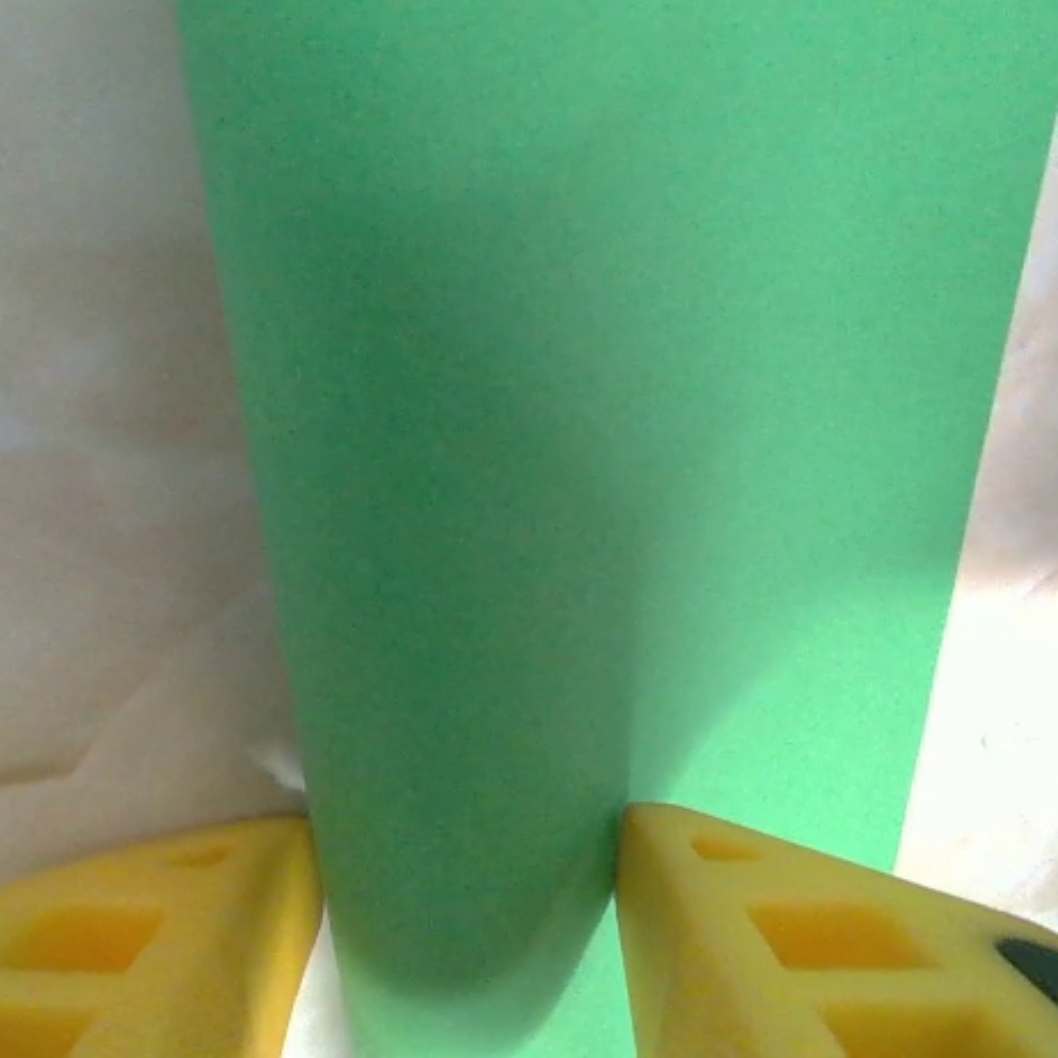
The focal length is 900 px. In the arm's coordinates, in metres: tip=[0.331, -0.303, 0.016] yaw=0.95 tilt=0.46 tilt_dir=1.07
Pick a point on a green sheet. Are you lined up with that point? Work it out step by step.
Green sheet: at (624, 257)
Spot straight below the gripper: (455, 845)
Offset right in the image ≈ 0.014 m
Offset up in the image ≈ 0.059 m
Image right, in the arm's axes = (cos(yaw), sin(yaw)) = (cos(0.95), sin(0.95)) = (0.582, 0.813)
Image up, in the arm's axes = (-sin(yaw), cos(yaw)) = (-0.813, 0.582)
Move = offset right × image right + offset up × image up = 0.014 × (0.582, 0.813) + 0.059 × (-0.813, 0.582) = (-0.040, 0.046) m
Target = tip + move = (0.331, -0.303) + (-0.040, 0.046) = (0.291, -0.257) m
Length of the move = √((-0.040)² + 0.046²) = 0.061 m
Lined up (within 0.02 m)? 0.061 ≥ 0.02, so no
